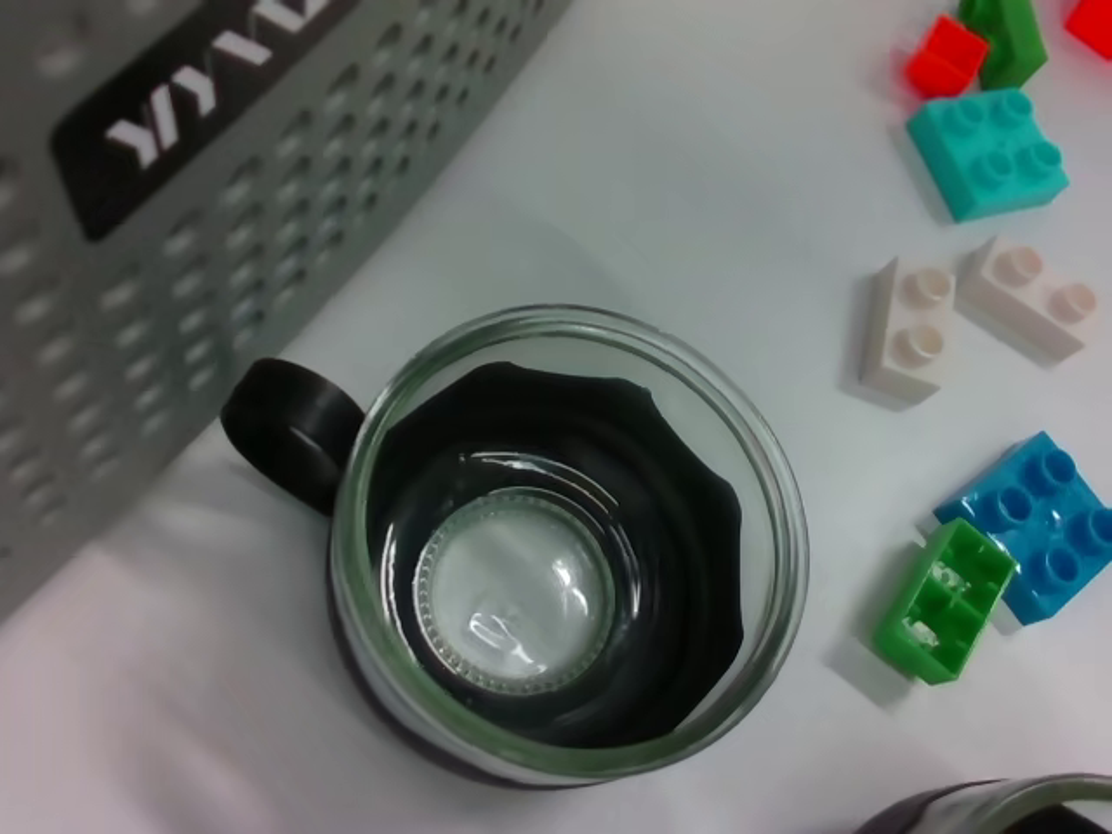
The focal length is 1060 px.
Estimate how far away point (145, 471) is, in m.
0.183
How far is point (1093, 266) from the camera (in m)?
0.280
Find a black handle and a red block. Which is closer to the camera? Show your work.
Black handle: pixel (287, 417), depth ≈ 17.7 cm
Red block: pixel (944, 68), depth ≈ 27.7 cm
Depths: 17.7 < 27.7
Closer: black handle
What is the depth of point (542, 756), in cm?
15.2
